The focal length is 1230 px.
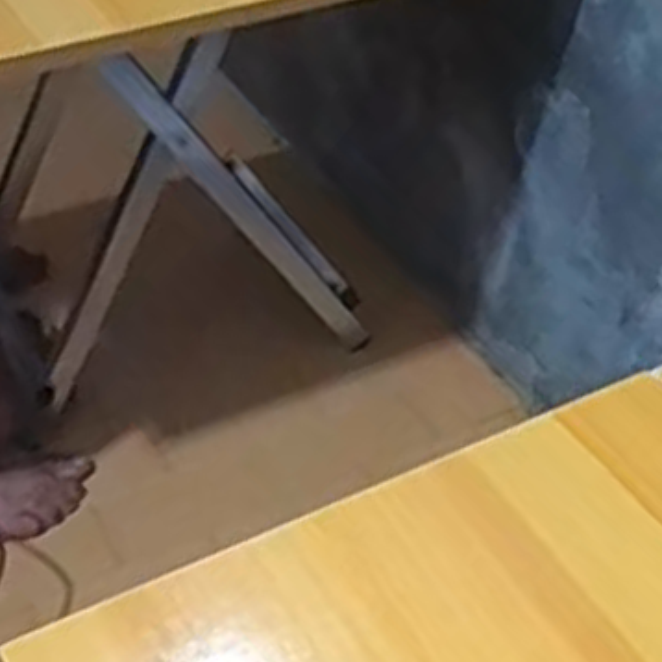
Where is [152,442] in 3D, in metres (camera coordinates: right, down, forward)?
(-0.171, 0.108, 1.197)

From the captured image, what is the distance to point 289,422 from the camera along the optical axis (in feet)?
4.02

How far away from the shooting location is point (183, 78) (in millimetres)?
1049

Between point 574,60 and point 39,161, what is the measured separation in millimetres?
589

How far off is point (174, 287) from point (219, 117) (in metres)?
0.21

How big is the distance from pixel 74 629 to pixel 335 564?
0.10 meters

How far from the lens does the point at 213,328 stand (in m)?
1.47

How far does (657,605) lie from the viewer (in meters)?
0.45

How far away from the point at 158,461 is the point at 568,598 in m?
0.79

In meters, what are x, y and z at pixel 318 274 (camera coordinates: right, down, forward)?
(-0.012, -0.057, 1.253)

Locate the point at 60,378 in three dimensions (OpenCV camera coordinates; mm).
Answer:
(-246, 43, 1139)

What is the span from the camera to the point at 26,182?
1329 mm

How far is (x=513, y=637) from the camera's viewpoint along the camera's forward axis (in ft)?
1.44

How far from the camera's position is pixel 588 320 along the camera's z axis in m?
1.11

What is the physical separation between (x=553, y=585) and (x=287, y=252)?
79.0 cm

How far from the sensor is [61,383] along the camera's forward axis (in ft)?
3.75

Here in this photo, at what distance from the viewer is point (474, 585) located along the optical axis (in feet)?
1.49
